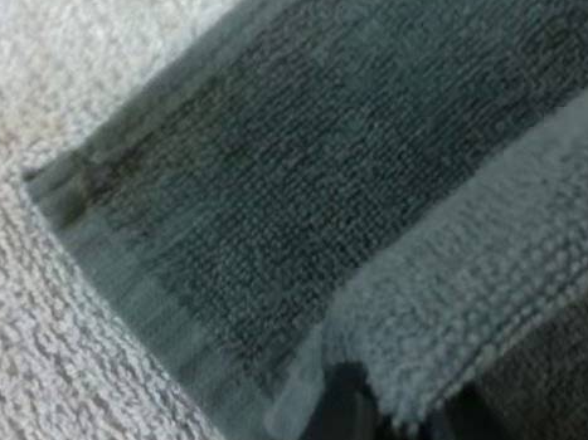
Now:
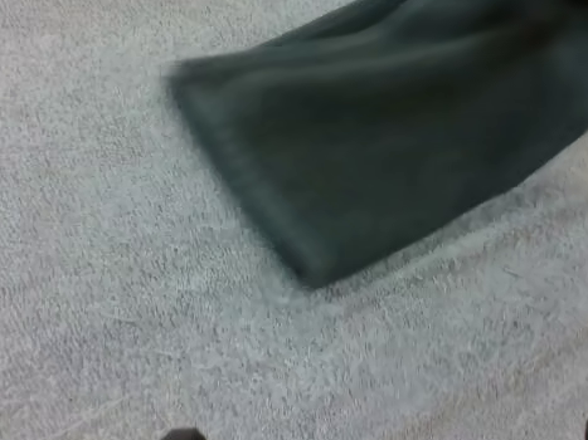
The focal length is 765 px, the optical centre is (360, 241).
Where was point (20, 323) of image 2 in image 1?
out of view
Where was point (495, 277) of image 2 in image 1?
out of view
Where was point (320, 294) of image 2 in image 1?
out of view
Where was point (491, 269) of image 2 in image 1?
out of view
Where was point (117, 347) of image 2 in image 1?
out of view
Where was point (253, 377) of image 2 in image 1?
out of view
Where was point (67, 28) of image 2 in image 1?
out of view
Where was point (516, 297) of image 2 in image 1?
out of view
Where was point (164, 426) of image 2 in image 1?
out of view
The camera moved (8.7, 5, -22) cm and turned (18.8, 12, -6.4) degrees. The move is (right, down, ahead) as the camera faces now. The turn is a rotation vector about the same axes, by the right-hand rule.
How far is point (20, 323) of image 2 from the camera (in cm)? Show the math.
In image 1: out of view, so can't triangulate
Depth by eye ≈ 30.5 cm
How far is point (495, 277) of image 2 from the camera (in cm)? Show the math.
In image 1: out of view, so can't triangulate
Depth by eye ≈ 40.3 cm
